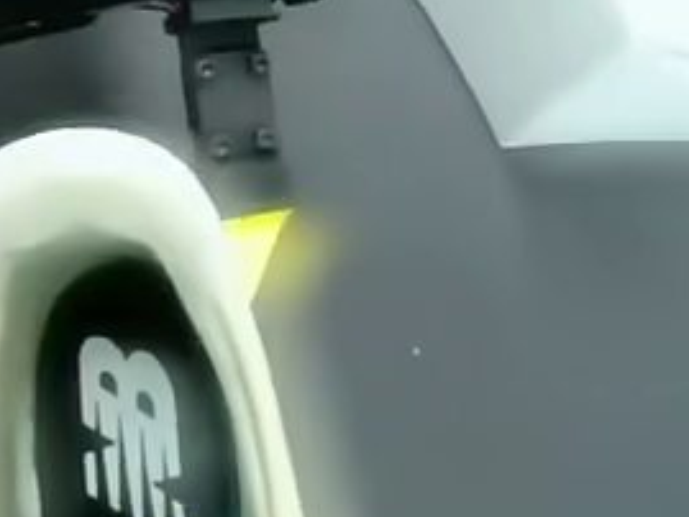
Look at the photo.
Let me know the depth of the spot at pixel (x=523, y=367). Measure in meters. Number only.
0.227
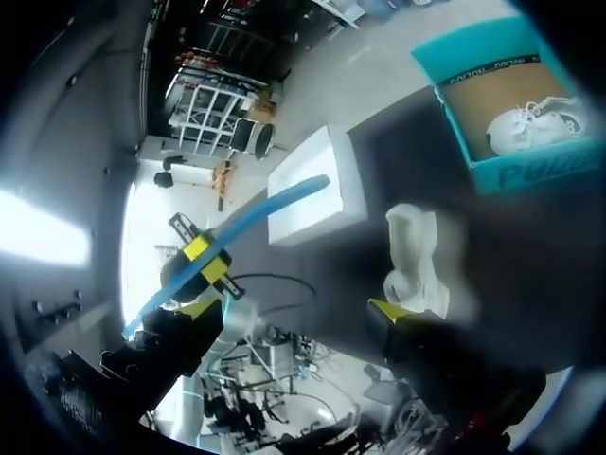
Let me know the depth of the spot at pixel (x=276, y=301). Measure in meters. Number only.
0.877
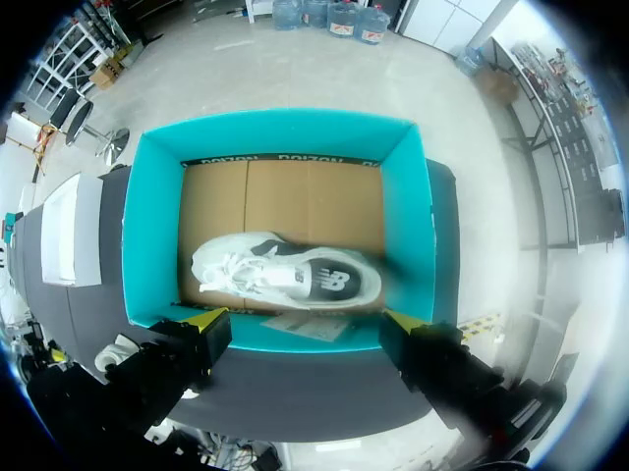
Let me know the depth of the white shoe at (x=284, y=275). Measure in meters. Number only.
0.268
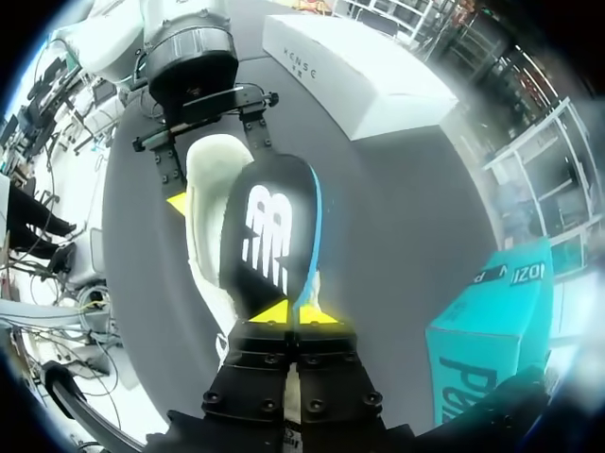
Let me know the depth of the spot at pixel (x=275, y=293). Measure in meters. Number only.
0.104
